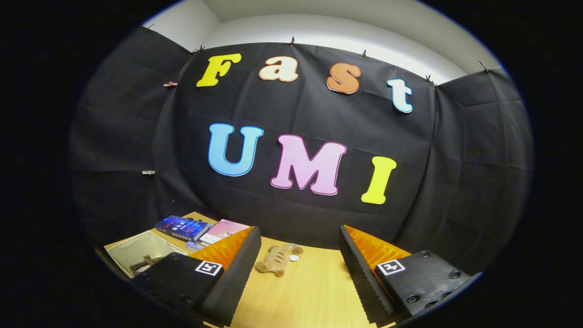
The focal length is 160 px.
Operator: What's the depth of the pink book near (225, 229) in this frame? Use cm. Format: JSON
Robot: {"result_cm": 64.8}
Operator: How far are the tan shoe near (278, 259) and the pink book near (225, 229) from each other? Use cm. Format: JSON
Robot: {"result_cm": 29.3}
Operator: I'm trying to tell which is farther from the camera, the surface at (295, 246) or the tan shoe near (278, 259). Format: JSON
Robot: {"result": "surface at (295, 246)"}
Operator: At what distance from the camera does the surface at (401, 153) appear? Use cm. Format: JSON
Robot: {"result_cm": 79.2}
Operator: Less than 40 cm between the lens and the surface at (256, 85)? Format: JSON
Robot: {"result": false}
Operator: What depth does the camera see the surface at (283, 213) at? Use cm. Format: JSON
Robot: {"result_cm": 83.4}
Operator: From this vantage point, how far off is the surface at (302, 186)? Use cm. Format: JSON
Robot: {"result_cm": 82.4}
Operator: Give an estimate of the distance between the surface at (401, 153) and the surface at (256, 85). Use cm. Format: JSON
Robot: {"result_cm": 96.2}
